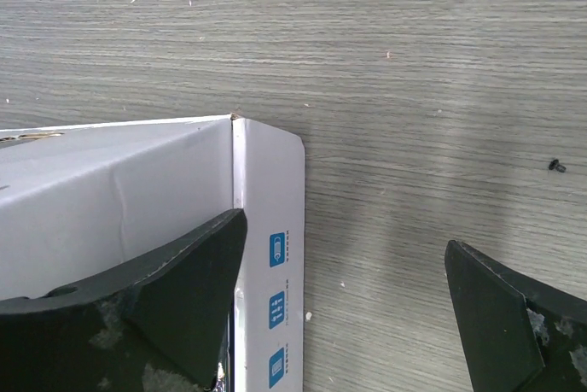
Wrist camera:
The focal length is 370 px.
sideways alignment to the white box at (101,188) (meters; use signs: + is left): 0.06
